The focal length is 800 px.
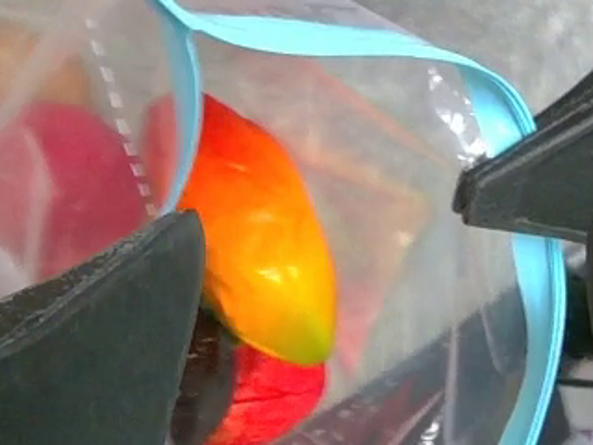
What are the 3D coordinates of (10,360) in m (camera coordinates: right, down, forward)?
(-0.028, 0.014, 0.088)

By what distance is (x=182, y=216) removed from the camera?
14.4cm

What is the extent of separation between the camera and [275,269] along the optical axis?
26.1cm

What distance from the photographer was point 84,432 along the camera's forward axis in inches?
4.22

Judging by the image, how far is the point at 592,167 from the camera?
194 mm

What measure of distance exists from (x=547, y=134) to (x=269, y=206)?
102 mm

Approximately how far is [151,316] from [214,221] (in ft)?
0.44

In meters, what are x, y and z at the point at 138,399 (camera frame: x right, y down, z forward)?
(-0.022, 0.025, 0.125)

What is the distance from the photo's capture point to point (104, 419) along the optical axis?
4.44 inches

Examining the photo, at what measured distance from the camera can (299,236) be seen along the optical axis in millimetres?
266

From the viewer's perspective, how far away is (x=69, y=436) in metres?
0.10

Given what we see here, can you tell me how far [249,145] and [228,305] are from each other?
0.05m

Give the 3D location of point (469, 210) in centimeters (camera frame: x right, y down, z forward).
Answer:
(4.4, -0.3, 19.8)

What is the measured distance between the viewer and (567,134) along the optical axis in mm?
190

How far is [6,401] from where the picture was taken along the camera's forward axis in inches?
3.47

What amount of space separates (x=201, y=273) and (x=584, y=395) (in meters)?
0.56
